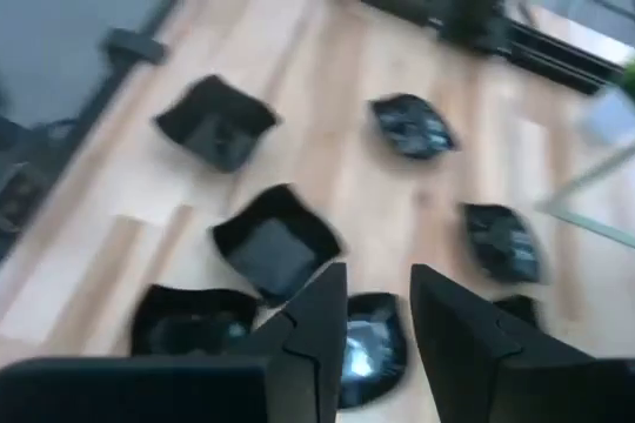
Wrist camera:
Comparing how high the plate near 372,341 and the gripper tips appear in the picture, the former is lower.
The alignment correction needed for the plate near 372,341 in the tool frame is 1.3 centimeters to the right and 15.3 centimeters down.
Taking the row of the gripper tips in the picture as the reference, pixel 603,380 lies below it.
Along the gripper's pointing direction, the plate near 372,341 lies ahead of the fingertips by 16.2 centimeters.
